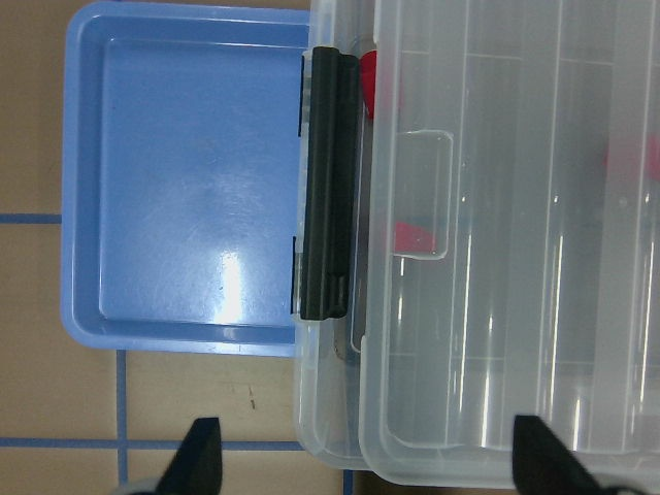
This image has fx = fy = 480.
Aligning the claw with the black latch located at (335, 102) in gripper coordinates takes 1 centimeter to the left and 14 centimeters up.
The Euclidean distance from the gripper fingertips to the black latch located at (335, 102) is 22 centimeters.
